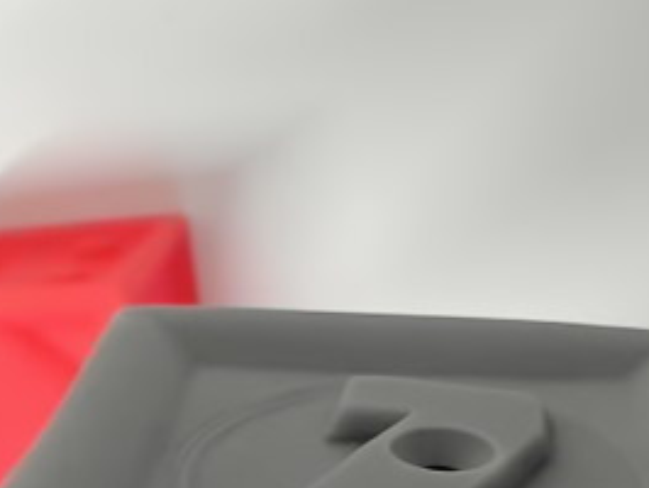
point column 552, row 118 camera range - 24.6 centimetres.
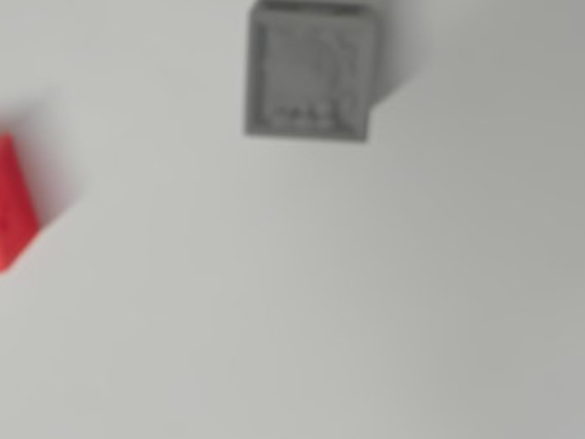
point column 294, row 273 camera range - 44.1 centimetres.
